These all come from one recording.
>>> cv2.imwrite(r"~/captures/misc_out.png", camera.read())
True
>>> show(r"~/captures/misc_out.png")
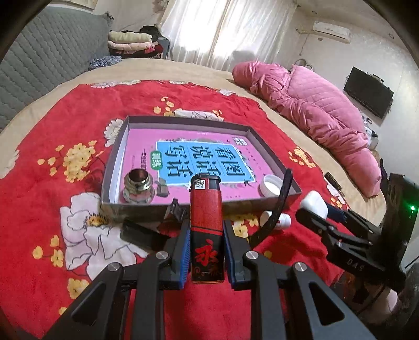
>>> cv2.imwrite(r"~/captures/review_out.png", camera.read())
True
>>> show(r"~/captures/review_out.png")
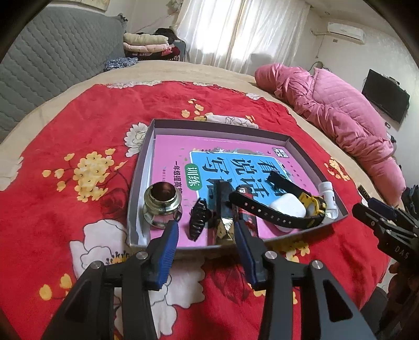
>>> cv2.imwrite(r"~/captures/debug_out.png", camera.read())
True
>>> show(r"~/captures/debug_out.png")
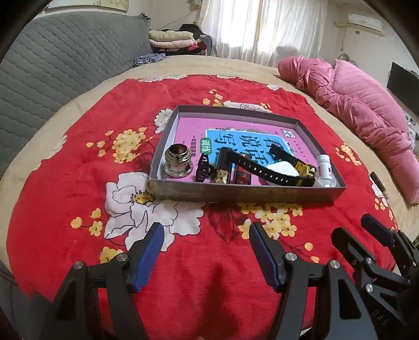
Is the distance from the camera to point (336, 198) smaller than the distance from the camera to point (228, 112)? Yes
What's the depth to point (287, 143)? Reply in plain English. It's roughly 30.6 cm from the lens.
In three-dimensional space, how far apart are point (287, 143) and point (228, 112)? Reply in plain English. Straight line: 14.4 cm.
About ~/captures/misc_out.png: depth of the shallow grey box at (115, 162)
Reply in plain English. The camera is 21.1 cm from the shallow grey box at (115, 162).
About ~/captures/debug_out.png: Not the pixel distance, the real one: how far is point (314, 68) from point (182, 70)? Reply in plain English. Around 78.3 cm.
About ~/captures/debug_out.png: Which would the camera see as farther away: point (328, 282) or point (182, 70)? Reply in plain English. Point (182, 70), I'd say.
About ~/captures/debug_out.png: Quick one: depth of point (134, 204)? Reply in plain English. It's roughly 17.4 cm from the lens.
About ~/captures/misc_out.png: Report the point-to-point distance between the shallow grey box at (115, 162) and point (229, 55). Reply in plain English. 294.5 cm
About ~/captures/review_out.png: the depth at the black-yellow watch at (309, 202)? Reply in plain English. That's 18.9 cm.
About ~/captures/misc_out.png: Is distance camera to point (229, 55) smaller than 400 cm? Yes
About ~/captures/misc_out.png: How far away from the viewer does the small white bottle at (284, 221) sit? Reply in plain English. I'd say 21.9 cm.
